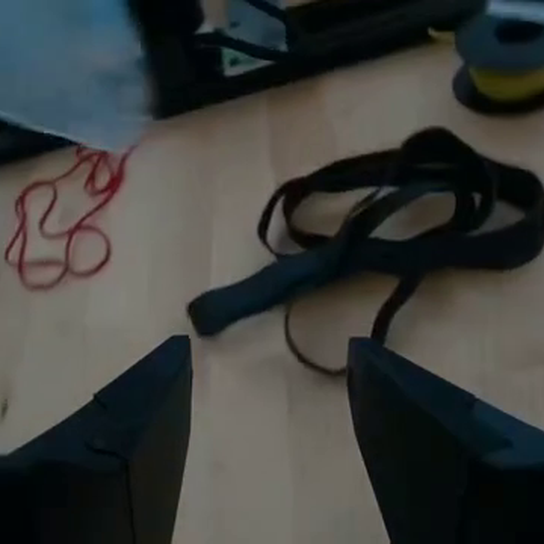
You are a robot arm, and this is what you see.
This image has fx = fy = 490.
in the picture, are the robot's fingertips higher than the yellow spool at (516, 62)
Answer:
No.
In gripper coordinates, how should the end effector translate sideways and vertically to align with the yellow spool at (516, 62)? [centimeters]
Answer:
16.1 centimeters to the right, then 7.1 centimeters up.
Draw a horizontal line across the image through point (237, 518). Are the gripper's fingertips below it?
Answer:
No.
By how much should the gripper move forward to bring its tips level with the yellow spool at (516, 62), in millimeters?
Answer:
209 millimeters.
